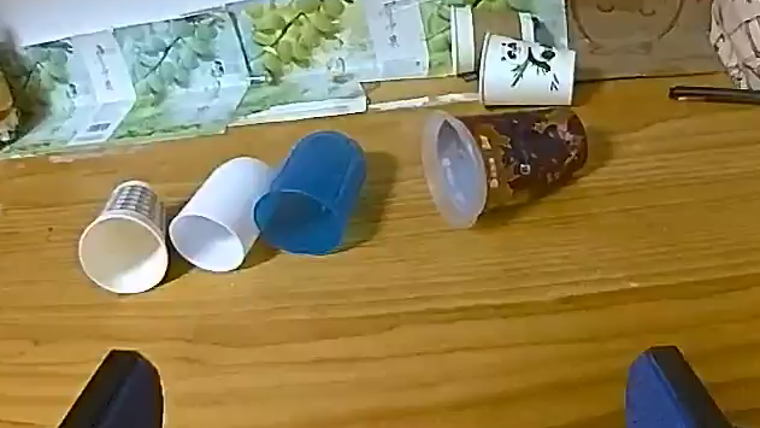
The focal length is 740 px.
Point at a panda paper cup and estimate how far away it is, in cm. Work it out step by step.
Pixel: (528, 70)
Endpoints: (478, 71), (576, 71)
Span in pixels = 576 − 478 = 98 px
Actual span ≈ 8.9 cm
Depth = focal length × actual span / span in pixels = 740 × 8.9 / 98 = 67.2 cm
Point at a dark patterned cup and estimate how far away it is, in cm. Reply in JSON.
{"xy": [504, 164], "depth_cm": 53.0}
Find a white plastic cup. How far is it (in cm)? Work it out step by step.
Pixel: (218, 230)
Endpoints: (193, 265), (254, 160)
Span in pixels = √((254 − 193)² + (265 − 160)²) = 121 px
Actual span ≈ 9.8 cm
Depth = focal length × actual span / span in pixels = 740 × 9.8 / 121 = 59.9 cm
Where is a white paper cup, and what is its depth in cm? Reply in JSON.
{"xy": [124, 239], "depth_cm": 55.9}
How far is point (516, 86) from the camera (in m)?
0.662
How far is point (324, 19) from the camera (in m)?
0.798
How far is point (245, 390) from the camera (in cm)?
46.2
